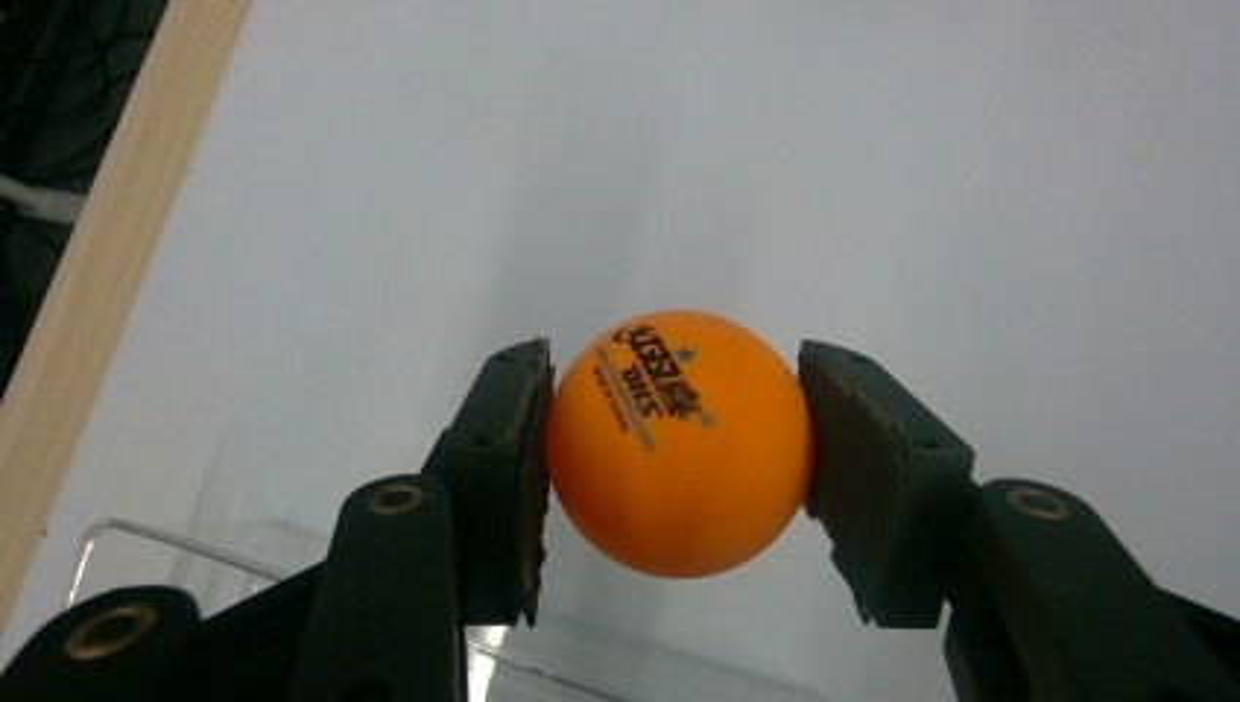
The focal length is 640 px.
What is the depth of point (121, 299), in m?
0.36
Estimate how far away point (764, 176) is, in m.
0.27
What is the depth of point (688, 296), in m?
0.27
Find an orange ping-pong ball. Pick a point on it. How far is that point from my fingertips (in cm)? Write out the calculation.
Where the fingertips would meet: at (674, 393), depth ≈ 11.4 cm
Orange ping-pong ball: at (679, 443), depth ≈ 7.4 cm
Ahead = object depth - fingertip depth = 7.4 - 11.4 = -4.0 cm
Right of the fingertips ≈ -0.3 cm
Down from the fingertips ≈ 0.3 cm
Straight-line distance = √(ahead² + right² + down²) = √((-4.0)² + (-0.3)² + 0.3²) = 4.0 cm
